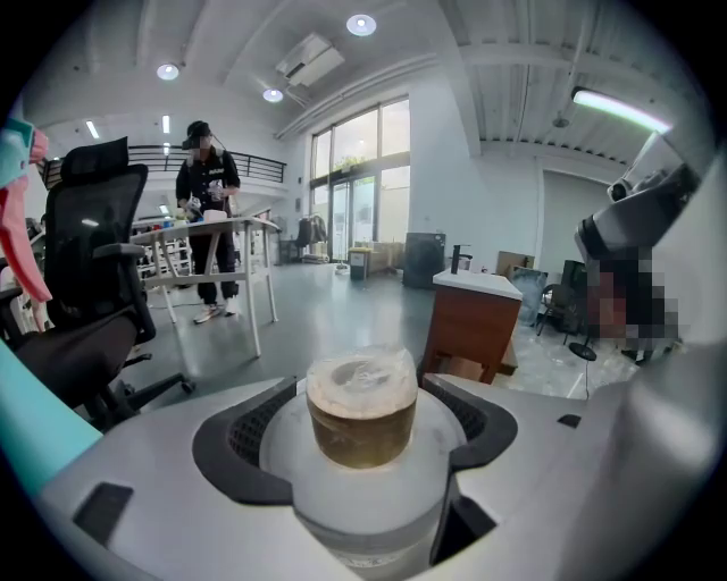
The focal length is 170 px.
the surface at (297,208) farther than the surface at (473,200) by (m)	2.70
the surface at (372,212) farther than the surface at (314,346) by (m)	2.92
the surface at (286,269) farther than the surface at (244,329) by (m)	2.98
measured depth of the surface at (349,323) (m)	1.39
range the surface at (349,323) to the surface at (286,269) (m)	3.38
line length the surface at (297,208) to the surface at (473,200) (m)	5.01
